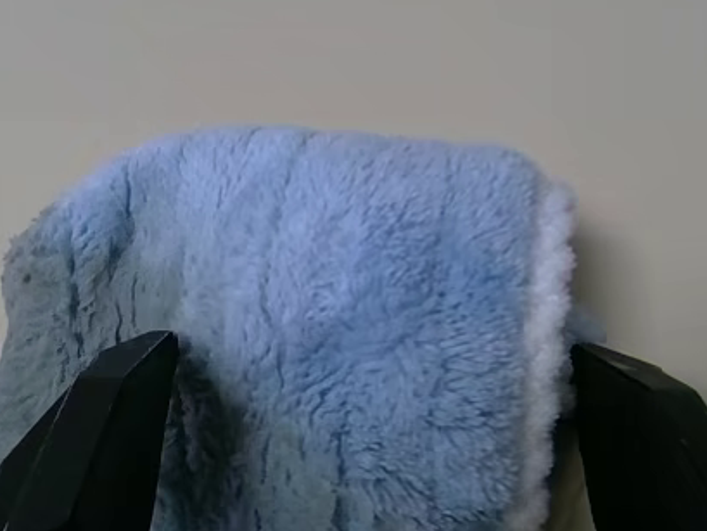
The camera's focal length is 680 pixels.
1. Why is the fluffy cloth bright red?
It's blue, not red.
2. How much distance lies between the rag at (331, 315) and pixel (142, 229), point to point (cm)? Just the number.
4.4
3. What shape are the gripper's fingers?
Long, angular and tapered
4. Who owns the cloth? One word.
Unknown
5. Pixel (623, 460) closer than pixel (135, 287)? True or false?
True.
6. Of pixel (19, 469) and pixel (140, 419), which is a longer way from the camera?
pixel (140, 419)
